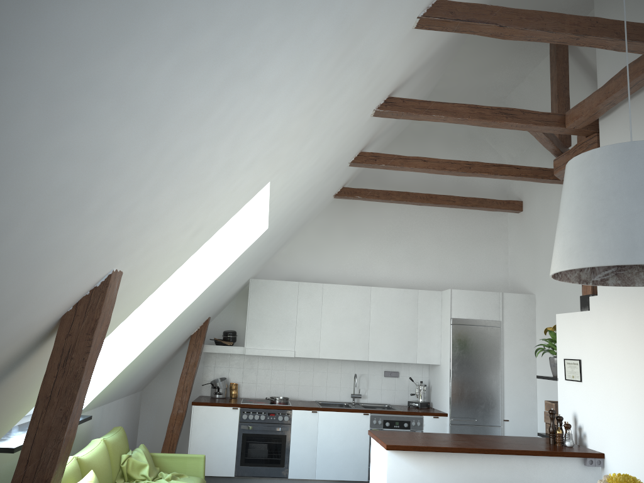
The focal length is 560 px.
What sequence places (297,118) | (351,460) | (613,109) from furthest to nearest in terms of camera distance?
(351,460), (613,109), (297,118)

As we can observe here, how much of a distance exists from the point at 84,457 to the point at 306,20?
124 inches

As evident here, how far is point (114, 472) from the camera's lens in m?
4.24

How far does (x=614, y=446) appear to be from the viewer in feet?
13.5

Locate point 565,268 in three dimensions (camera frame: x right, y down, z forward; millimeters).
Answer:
(998, 112, 2285)

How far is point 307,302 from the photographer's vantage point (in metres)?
6.81

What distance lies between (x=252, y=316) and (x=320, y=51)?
478cm

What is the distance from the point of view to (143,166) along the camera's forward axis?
5.88 feet

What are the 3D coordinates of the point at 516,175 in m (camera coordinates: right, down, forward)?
(2.09, -0.70, 5.97)

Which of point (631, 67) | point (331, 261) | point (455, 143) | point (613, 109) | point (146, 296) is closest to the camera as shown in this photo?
point (146, 296)

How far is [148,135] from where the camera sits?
1.66 meters

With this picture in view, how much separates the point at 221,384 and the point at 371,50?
489cm

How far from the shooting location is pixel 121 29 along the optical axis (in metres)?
1.18

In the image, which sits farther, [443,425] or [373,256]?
[373,256]

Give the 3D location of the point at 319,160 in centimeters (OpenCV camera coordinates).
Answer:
(-2, -63, 433)

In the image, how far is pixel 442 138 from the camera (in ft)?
25.9

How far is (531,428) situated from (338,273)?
2970 mm

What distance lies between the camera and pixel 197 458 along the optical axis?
4.88 metres

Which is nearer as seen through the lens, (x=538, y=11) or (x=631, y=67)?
(x=538, y=11)

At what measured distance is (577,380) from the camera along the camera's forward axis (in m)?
4.63

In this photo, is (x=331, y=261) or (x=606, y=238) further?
(x=331, y=261)

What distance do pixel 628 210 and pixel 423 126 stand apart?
19.5 ft

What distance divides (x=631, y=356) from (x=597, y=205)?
7.53 feet
